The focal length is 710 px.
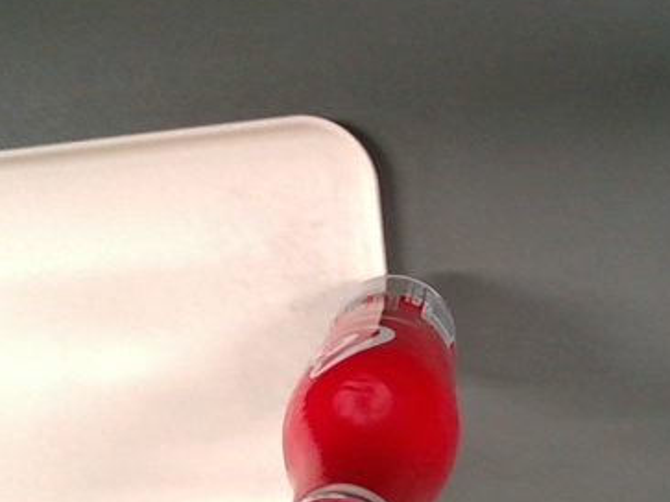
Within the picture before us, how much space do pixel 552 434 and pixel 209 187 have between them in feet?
0.679

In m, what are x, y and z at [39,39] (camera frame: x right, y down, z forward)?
(-0.140, -0.100, 0.355)

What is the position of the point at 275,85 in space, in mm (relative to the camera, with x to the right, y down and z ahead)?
(-27, -76, 339)

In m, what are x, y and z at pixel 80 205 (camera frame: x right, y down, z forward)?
(-0.126, -0.022, 0.362)

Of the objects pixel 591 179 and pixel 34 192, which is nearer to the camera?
pixel 591 179

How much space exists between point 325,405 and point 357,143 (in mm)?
172

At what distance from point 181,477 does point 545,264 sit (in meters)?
0.218

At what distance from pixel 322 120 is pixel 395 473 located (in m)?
0.201

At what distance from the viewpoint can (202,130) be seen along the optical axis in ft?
1.136

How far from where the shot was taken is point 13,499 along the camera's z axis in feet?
1.293

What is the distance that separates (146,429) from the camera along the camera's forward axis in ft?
1.229

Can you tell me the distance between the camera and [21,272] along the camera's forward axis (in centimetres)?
37.3

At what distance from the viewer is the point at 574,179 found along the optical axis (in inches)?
12.69

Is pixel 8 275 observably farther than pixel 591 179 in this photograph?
Yes

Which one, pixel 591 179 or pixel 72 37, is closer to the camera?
pixel 591 179

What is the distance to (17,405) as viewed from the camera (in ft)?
1.263

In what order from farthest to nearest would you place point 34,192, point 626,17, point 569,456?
point 34,192 → point 569,456 → point 626,17

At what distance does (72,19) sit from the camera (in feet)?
1.149

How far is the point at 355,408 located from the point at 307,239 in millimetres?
172

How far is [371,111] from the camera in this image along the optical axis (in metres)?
0.333

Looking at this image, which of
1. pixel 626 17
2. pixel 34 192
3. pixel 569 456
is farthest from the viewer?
pixel 34 192

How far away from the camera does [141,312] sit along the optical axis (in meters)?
0.365

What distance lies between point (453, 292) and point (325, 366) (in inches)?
6.05
